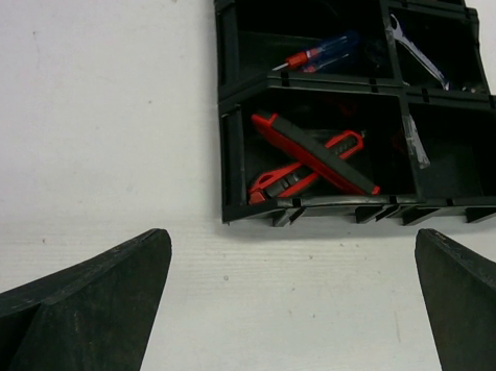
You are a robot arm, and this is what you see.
> How much lateral travel brings the tool tip in line with the black organizer tray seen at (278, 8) (inches)? Answer in a sentence.
The side-to-side move that centers the gripper on the black organizer tray is 1.0 in left.
> Would a 10 in advance of the TCP along its approach vector fall short of the black organizer tray? (yes/no)
yes
